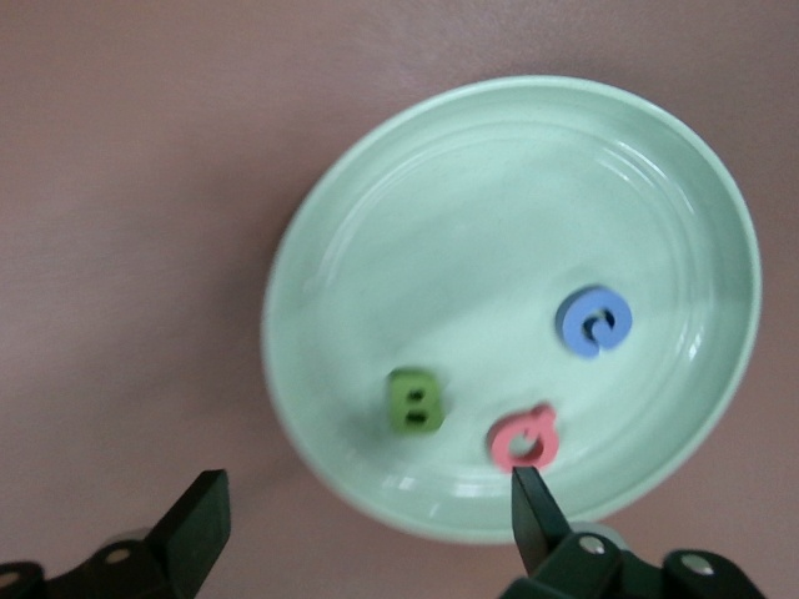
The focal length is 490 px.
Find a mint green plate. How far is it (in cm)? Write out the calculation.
Pixel: (508, 194)
Edge pixels: (266, 369), (755, 245)
Size in pixels = √((755 − 266)² + (369 − 245)²) = 504 px
Real size ≈ 19.5 cm
Depth = focal length × real size / size in pixels = 490 × 19.5 / 504 = 19.0 cm
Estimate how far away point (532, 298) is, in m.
0.210
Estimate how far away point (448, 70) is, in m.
0.182
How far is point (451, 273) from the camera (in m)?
0.205
